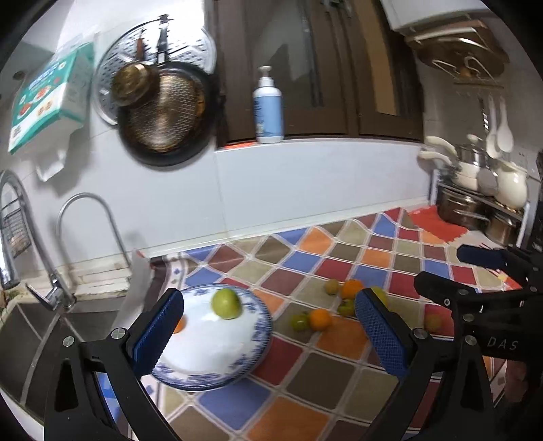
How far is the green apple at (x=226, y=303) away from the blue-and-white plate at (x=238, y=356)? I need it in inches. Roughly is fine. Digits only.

3

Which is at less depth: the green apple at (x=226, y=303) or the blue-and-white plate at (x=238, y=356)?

blue-and-white plate

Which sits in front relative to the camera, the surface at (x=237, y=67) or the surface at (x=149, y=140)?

surface at (x=149, y=140)

